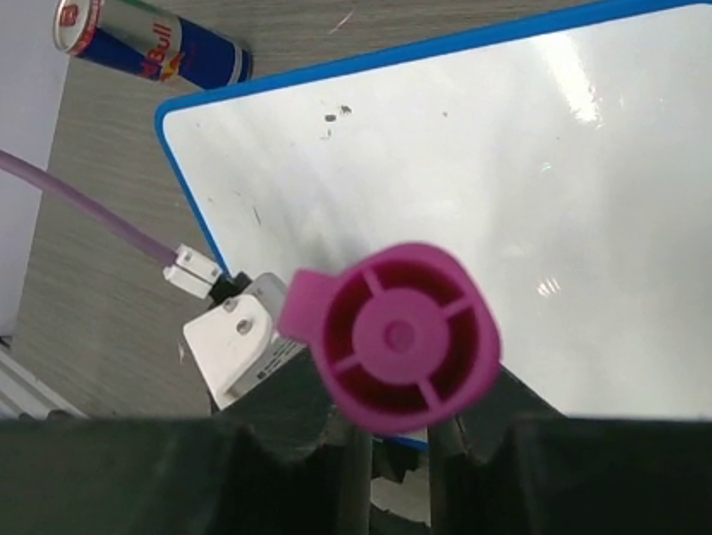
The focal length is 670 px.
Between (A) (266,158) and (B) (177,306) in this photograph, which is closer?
(A) (266,158)

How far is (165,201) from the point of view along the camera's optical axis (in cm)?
60.1

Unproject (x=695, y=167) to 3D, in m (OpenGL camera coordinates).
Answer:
(0.102, 0.030, -0.192)

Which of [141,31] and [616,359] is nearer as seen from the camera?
[616,359]

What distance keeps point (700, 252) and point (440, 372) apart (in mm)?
170

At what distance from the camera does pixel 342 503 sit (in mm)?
68

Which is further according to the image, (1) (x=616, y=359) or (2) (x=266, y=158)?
(2) (x=266, y=158)

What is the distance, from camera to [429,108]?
0.243m

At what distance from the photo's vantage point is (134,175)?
0.640m

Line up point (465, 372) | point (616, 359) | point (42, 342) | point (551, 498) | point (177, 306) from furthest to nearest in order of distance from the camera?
point (42, 342) → point (177, 306) → point (616, 359) → point (465, 372) → point (551, 498)

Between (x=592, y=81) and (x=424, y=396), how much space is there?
0.525 feet

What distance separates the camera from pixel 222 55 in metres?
0.511

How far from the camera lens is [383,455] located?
38.4 cm

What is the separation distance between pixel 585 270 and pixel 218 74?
0.364 metres

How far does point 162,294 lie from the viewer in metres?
0.592

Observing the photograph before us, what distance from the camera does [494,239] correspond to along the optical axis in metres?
0.257

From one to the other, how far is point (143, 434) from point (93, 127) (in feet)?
2.400

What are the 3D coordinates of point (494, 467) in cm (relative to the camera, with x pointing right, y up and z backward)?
(0.9, -1.3, -4.3)

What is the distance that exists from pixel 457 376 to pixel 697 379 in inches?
7.84

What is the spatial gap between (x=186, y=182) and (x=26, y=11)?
1.770 feet

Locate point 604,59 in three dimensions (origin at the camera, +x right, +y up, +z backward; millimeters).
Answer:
(74, 62, -191)

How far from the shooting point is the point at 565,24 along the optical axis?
0.633 ft

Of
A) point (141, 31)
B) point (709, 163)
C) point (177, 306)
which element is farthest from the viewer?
point (177, 306)
